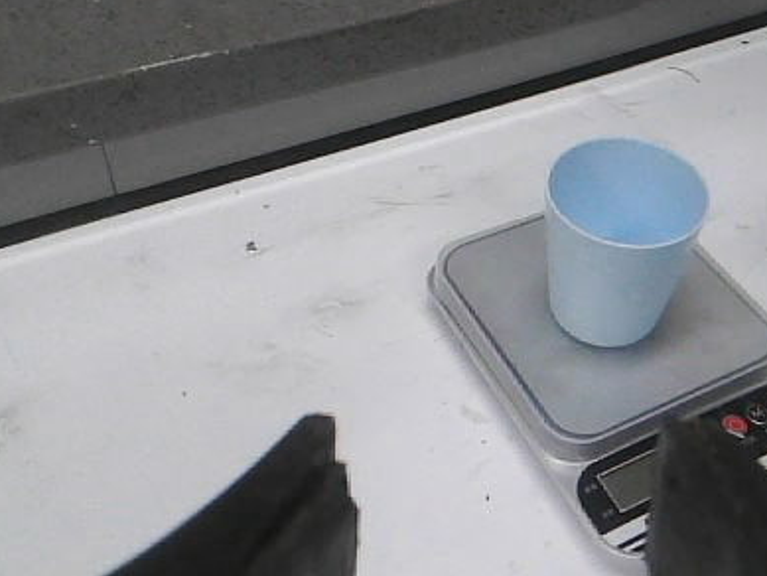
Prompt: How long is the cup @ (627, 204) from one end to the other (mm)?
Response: around 100 mm

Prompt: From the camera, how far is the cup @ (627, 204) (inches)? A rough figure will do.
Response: around 19 in

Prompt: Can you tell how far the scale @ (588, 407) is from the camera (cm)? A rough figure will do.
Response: around 45 cm

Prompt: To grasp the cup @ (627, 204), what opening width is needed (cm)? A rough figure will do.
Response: around 6 cm

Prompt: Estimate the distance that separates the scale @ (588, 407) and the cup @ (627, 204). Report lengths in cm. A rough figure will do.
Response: around 10 cm

